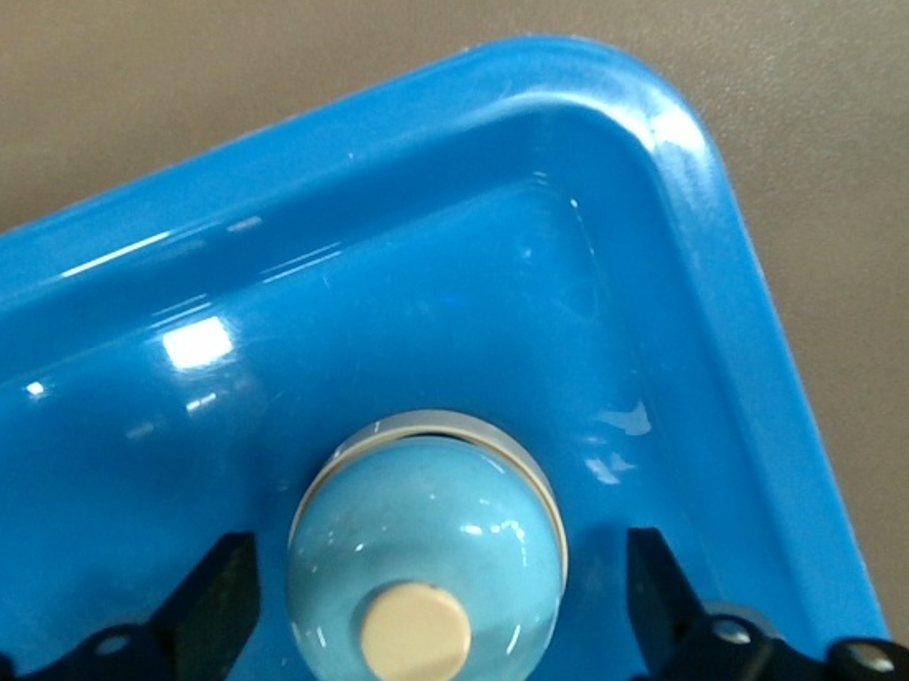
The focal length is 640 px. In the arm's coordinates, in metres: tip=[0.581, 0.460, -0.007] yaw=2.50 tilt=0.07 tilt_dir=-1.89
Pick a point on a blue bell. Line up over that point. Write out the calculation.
Blue bell: at (429, 561)
Going straight down, the gripper lands at: (441, 543)
Error right in the image ≈ 0.001 m
Error up in the image ≈ 0.015 m (measured in the arm's xy plane; from this camera angle, the point appears below the landing spot)
Image right, in the arm's axes = (cos(yaw), sin(yaw)) = (cos(2.50), sin(2.50)) = (-0.801, 0.598)
Image up, in the arm's axes = (-sin(yaw), cos(yaw)) = (-0.598, -0.801)
Move = error right * image right + error up * image up = 0.001 * (-0.801, 0.598) + 0.015 * (-0.598, -0.801) = (-0.010, -0.011) m
Target = tip + move = (0.581, 0.460) + (-0.010, -0.011) = (0.571, 0.449) m
Distance to move = sqrt((-0.010)^2 + (-0.011)^2) = 0.015 m
Lined up already (within 0.02 m)? 0.015 < 0.02, so yes
